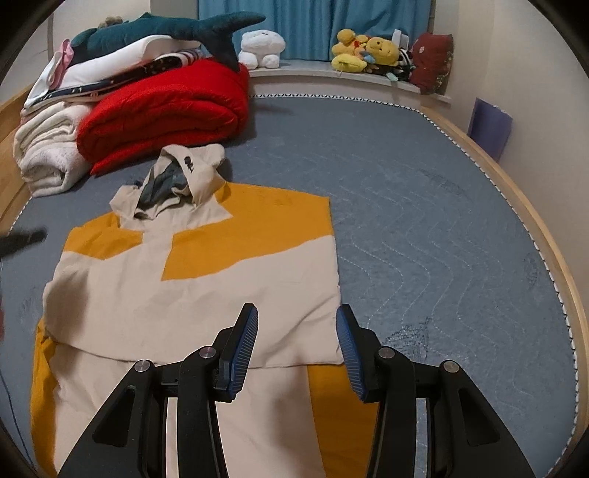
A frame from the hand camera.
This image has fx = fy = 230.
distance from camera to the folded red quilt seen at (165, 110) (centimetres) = 42
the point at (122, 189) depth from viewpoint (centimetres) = 35
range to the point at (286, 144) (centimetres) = 54
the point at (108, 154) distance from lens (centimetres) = 50
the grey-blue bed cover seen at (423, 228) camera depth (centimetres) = 36
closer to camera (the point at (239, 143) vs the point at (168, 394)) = point at (168, 394)
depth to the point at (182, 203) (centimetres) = 39
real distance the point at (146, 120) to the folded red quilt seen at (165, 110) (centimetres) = 7
